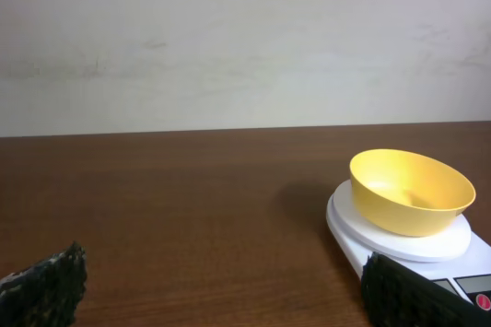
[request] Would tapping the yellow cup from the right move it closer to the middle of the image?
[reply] yes
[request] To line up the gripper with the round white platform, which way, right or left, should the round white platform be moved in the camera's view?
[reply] left
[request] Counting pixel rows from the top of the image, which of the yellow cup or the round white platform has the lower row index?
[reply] the yellow cup
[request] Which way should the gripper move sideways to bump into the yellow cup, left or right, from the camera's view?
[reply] right
